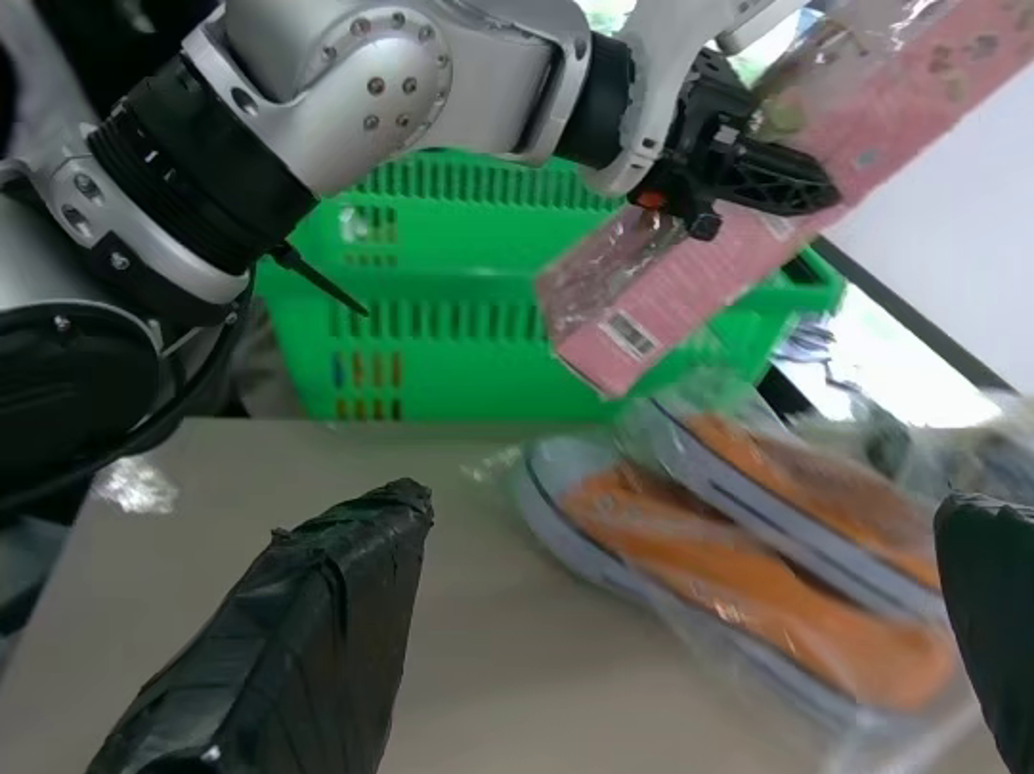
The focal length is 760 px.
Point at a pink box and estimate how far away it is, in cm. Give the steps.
Position in the image: (899, 106)
Opposite edges: (759, 87), (855, 206)
Span in pixels = √((855 − 759)² + (206 − 87)²) = 153 px
Physical span ≈ 6.4 cm
Distance from the camera = focal length × physical span / span in pixels = 760 × 6.4 / 153 = 31.8 cm
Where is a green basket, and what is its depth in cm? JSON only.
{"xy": [478, 308], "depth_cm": 46.4}
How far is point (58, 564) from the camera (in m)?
0.359
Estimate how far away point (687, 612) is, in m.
0.395
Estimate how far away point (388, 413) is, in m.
0.495
